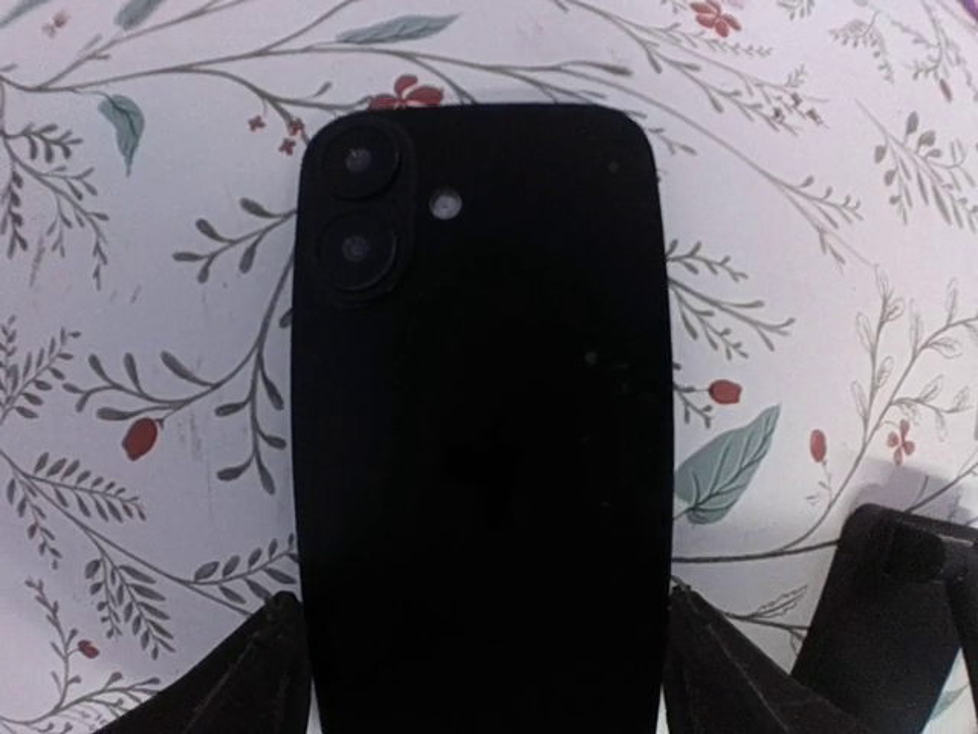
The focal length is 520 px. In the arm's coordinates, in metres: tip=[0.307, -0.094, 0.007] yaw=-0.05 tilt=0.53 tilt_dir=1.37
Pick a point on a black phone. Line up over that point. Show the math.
Black phone: pixel (482, 444)
Spot straight below the gripper: (485, 623)
Offset right in the image ≈ -0.001 m
Offset up in the image ≈ 0.037 m
Image right, in the arm's axes = (cos(yaw), sin(yaw)) = (cos(-0.05), sin(-0.05)) = (0.999, -0.050)
Image up, in the arm's axes = (-sin(yaw), cos(yaw)) = (0.050, 0.999)
Move = offset right × image right + offset up × image up = -0.001 × (0.999, -0.050) + 0.037 × (0.050, 0.999) = (0.001, 0.037) m
Target = tip + move = (0.307, -0.094) + (0.001, 0.037) = (0.308, -0.057) m
Distance to move = √(0.001² + 0.037²) = 0.037 m
Already lined up (within 0.02 m)? 0.037 ≥ 0.02, so no
